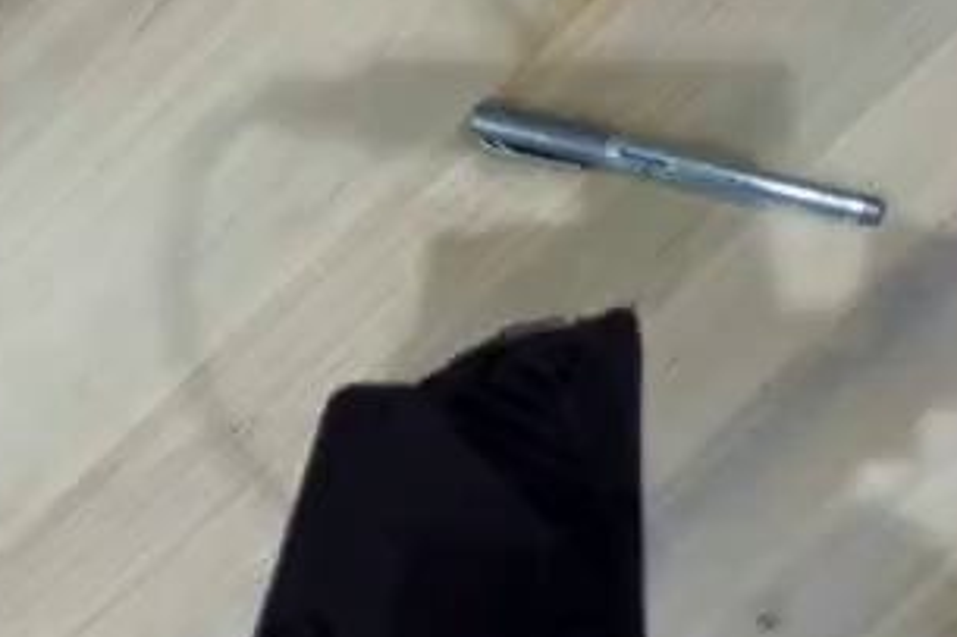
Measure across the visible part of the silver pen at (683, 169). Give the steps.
True span ≈ 14.4 cm
Opposite edges: (467, 120), (886, 215)
Span in the image = √((886 - 467)² + (215 - 120)²) = 430 px
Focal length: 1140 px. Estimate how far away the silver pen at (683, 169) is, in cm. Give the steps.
Depth = focal length · true span / span in the image = 1140 · 14.4 / 430 = 38.2 cm
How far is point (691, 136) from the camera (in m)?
0.389
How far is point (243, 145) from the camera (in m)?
0.376
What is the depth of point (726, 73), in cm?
38.8
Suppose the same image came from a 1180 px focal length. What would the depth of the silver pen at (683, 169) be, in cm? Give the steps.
Depth = focal length · true span / span in the image = 1180 · 14.4 / 430 = 39.5 cm
